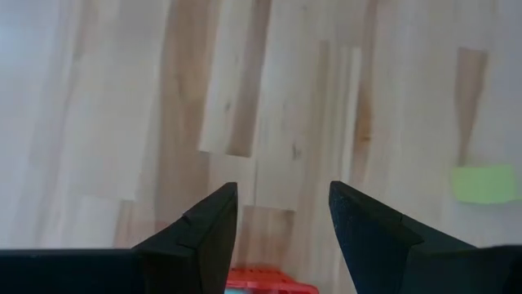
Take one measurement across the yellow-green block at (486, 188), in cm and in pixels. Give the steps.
True size ≈ 3.0 cm
Opposite edges: (486, 166), (487, 203)
Size in the image = sqrt((487 - 486)^2 + (203 - 166)^2) = 37 px
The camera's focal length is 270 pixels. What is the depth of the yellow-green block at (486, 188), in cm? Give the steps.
Distance = focal length * true size / size in the image = 270 * 3.0 / 37 = 21.9 cm
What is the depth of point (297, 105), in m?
0.23
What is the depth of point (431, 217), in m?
0.24
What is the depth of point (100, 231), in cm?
20.9
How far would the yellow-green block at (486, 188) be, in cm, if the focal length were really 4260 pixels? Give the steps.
Distance = focal length * true size / size in the image = 4260 * 3.0 / 37 = 345.4 cm
